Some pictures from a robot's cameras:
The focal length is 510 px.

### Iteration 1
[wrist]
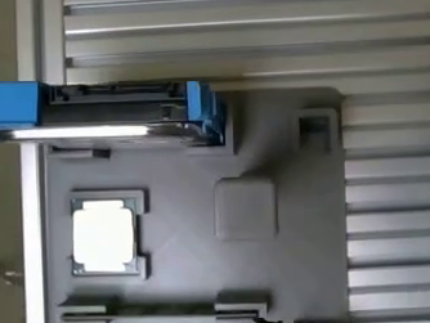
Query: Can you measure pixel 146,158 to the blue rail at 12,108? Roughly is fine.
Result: approximately 0.15 meters

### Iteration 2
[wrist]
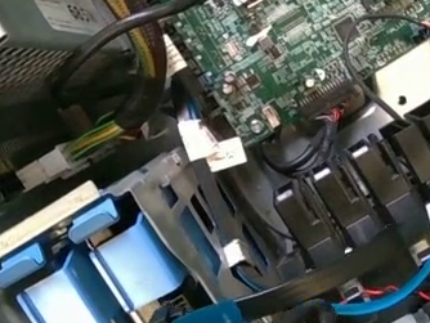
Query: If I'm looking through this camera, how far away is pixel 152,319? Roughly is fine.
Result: approximately 0.18 meters
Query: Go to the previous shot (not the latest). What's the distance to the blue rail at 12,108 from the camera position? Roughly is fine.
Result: approximately 0.22 meters
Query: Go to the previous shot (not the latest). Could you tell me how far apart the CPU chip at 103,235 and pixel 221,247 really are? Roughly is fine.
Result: approximately 0.08 meters
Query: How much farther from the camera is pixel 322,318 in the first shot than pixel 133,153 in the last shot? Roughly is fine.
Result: 0.07 meters
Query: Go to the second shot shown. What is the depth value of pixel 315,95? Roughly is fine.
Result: approximately 0.29 meters
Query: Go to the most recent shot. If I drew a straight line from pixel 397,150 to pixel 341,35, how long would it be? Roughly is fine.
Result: approximately 0.09 meters
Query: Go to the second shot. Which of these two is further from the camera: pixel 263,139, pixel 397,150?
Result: pixel 263,139
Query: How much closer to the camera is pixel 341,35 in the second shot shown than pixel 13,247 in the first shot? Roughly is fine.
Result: 0.97 meters
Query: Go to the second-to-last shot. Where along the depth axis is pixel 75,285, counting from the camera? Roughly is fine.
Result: approximately 0.37 meters
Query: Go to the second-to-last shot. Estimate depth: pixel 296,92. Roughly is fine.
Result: approximately 0.37 meters
